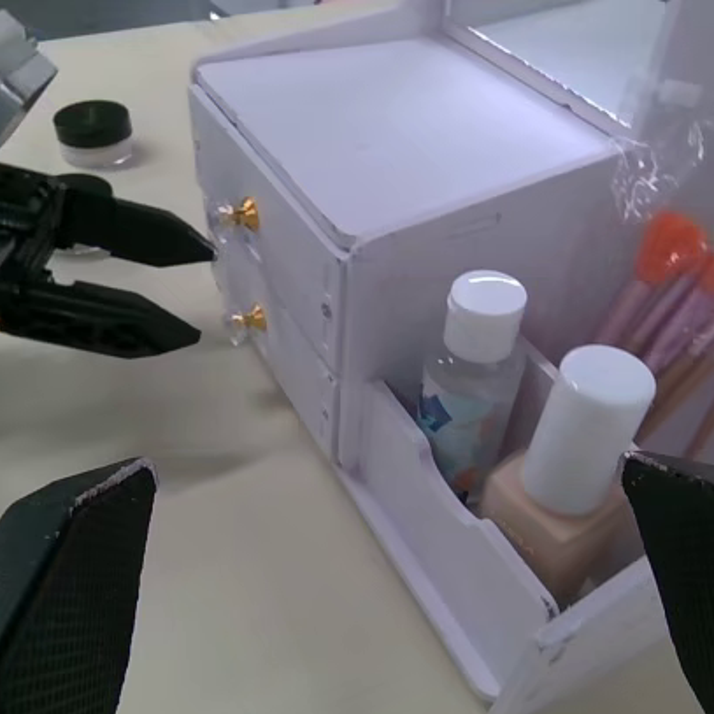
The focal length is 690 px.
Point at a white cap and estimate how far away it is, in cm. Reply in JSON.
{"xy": [602, 395], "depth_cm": 17.3}
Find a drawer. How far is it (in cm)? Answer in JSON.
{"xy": [295, 255], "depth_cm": 24.7}
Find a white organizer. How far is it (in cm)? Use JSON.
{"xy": [404, 165], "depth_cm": 24.6}
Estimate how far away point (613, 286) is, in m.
0.268
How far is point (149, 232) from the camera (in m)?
0.331
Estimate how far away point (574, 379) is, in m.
0.179
